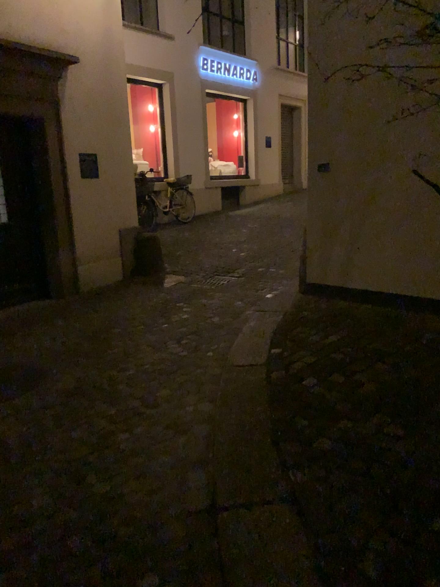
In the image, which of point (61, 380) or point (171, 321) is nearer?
point (61, 380)

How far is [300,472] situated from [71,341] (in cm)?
256

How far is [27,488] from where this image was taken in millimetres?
2119

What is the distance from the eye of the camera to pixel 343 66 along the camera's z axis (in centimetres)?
398

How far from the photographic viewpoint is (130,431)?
8.42ft

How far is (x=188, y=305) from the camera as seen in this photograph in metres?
4.80

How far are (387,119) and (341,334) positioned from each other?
1.75 metres

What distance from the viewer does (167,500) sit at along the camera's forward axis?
2035 millimetres

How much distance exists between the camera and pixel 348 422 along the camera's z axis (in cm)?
230

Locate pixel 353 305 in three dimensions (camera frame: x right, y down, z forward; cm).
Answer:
(115, 15, 418)

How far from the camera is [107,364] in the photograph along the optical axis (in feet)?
11.4

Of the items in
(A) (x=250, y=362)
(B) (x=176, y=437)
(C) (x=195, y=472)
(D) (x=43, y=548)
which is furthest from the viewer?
(A) (x=250, y=362)

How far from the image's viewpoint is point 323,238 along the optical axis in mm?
4438

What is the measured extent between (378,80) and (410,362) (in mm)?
2265

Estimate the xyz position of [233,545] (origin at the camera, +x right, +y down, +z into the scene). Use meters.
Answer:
(0.05, 0.88, 1.65)

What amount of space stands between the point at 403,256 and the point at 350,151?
3.26 feet

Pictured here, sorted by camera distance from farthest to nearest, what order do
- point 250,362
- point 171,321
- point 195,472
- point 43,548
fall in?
1. point 171,321
2. point 250,362
3. point 195,472
4. point 43,548

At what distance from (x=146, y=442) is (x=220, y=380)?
2.36 feet

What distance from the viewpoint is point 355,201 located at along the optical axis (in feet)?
13.6

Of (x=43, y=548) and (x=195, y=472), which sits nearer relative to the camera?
(x=43, y=548)

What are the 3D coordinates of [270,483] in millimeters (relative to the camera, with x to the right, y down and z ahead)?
(206, 787, 1946)

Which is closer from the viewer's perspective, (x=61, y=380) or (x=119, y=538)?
(x=119, y=538)

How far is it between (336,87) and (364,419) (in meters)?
2.90
